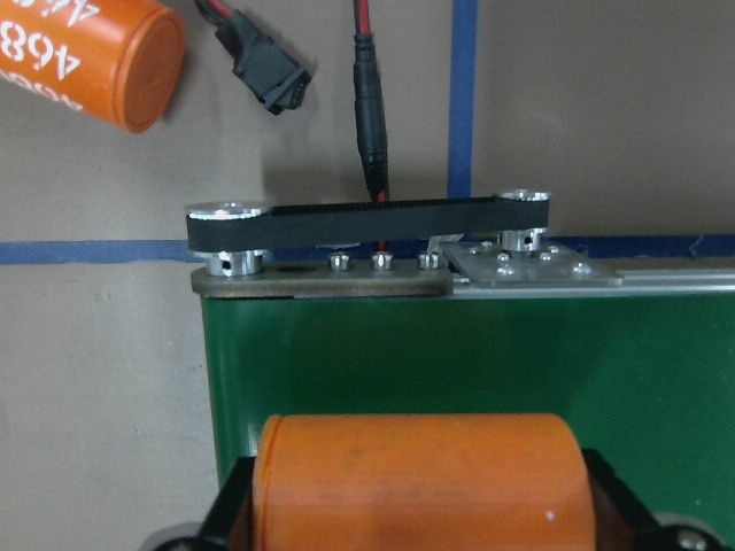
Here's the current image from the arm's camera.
Which is the closer of the two, the surface at [407, 22] or the orange cylinder at pixel [419, 476]? Answer in a sentence.

The orange cylinder at pixel [419, 476] is nearer the lens.

Compare the surface at [361, 379] with the surface at [9, 434]: which one is closer to the camera? Tell me briefly.

Should be the surface at [361, 379].

Compute the depth of the surface at [578, 250] in camera coordinates. Tell me briefly.

0.233 m, roughly.

